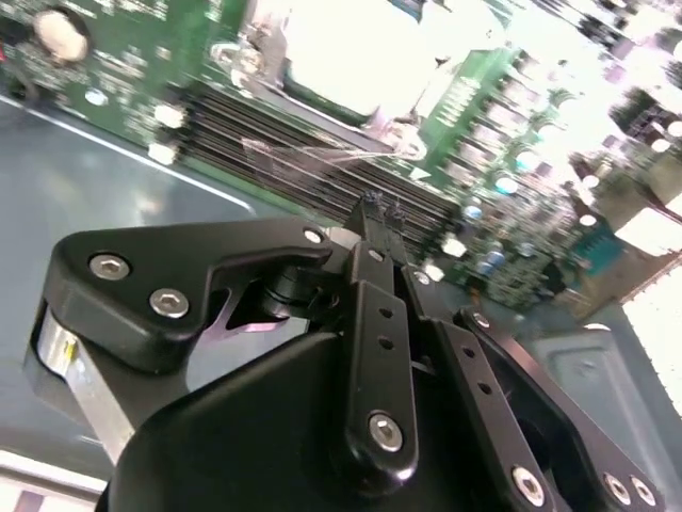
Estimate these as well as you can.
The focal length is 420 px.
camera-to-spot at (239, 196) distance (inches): 8.7
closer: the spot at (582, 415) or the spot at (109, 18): spot at (582, 415)
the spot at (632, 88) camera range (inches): 6.7
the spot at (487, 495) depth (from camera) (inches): 2.5
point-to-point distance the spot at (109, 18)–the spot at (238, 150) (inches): 3.0
